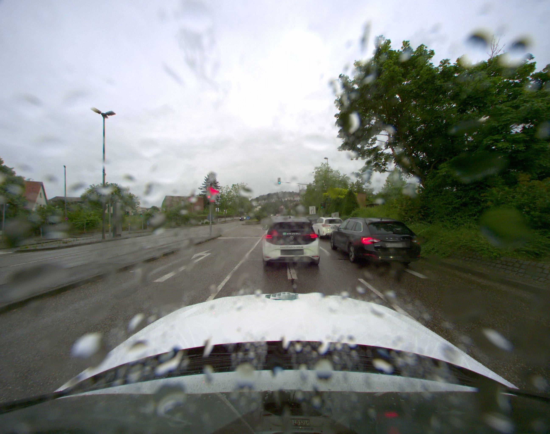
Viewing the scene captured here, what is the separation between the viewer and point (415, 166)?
1055cm

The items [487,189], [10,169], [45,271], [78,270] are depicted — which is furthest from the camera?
[10,169]

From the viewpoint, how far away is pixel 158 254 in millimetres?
8008

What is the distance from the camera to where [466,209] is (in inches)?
358

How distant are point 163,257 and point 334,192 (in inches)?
1948

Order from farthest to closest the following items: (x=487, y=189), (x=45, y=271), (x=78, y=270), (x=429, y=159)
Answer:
(x=429, y=159), (x=487, y=189), (x=45, y=271), (x=78, y=270)

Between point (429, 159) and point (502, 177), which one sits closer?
point (502, 177)

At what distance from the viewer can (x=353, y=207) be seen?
2525cm

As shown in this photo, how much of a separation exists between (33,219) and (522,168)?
53673 millimetres

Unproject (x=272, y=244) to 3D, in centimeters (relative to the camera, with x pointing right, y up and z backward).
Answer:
(-18, -83, -595)

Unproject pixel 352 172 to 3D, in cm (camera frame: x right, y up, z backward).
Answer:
(548, 320, -1539)

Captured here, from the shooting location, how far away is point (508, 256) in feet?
17.5

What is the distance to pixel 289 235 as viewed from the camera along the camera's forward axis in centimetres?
602

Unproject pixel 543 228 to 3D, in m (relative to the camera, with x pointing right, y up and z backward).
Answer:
(7.60, -0.37, -5.91)

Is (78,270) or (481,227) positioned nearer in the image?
(78,270)

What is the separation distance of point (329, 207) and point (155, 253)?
2678cm

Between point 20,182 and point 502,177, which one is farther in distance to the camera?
point 20,182

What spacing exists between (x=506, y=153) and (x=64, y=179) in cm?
4593

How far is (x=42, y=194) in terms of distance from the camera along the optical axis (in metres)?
44.0

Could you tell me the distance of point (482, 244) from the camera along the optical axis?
6145mm

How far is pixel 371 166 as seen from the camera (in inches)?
600

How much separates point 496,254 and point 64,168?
150 ft

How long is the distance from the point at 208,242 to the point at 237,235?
14.6ft
